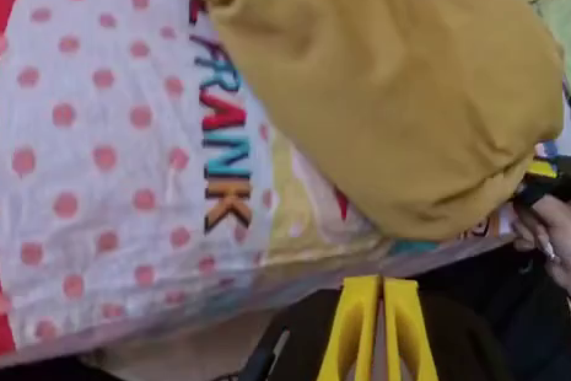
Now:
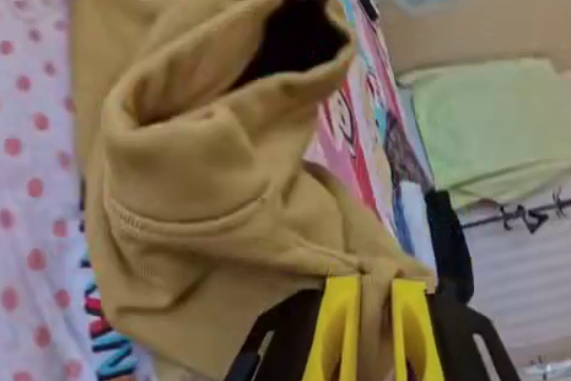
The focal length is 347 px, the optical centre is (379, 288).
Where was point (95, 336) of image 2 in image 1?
[208, 130]
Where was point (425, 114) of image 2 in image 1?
[557, 30]
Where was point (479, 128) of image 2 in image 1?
out of view
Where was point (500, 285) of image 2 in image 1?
out of view
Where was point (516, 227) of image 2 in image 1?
out of view
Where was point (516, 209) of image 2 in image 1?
out of view
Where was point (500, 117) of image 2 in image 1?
out of view
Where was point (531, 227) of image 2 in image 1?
out of view
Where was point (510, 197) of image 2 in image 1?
out of view
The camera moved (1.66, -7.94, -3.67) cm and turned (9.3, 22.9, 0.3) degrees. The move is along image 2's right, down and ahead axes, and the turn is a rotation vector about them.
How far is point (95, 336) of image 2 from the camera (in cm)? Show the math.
Match in image 1: (208, 130)
Lens distortion: too large to triangulate
Depth by eye ≈ 14.8 cm
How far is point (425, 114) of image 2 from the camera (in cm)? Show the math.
Match in image 1: (557, 30)
Lens distortion: too large to triangulate
Depth by eye ≈ 239.3 cm
